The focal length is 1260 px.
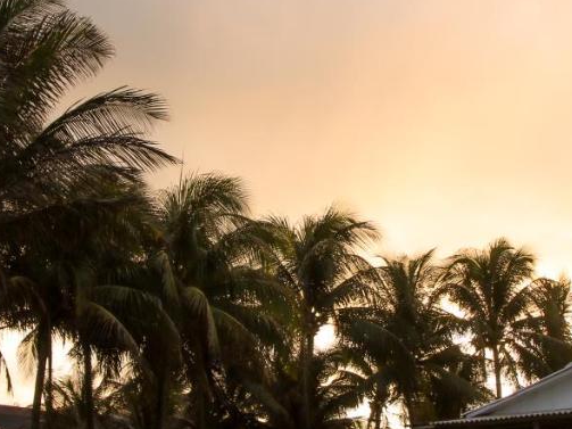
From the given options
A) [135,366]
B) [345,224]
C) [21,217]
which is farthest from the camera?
[345,224]

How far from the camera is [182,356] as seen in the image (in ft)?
94.2

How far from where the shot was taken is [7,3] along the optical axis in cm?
2094

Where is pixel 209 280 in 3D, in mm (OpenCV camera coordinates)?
(-1810, 1568, 29774)

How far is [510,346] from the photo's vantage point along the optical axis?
126 feet

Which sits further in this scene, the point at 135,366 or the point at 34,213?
the point at 135,366

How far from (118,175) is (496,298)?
60.2 feet

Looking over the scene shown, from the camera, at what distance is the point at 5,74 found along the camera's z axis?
67.5 ft

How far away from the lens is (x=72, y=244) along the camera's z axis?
23160 millimetres

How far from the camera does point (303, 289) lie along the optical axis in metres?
32.8

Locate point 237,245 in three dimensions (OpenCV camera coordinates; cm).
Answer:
(-117, 74, 3007)

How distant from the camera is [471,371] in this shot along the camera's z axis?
36524 millimetres

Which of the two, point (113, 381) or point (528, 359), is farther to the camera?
point (528, 359)

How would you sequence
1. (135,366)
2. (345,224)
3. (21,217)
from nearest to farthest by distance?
(21,217)
(135,366)
(345,224)

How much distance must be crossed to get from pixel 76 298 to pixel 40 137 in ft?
16.7

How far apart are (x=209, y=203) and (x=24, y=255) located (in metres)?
6.04

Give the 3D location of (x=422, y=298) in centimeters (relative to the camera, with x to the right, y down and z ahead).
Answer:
(389, 241, 3585)

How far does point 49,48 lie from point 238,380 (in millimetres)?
12904

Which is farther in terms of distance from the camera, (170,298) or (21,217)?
(170,298)

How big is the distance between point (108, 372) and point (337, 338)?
747 cm

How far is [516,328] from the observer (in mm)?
38075

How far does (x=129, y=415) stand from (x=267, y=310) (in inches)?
345

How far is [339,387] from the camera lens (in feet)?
109
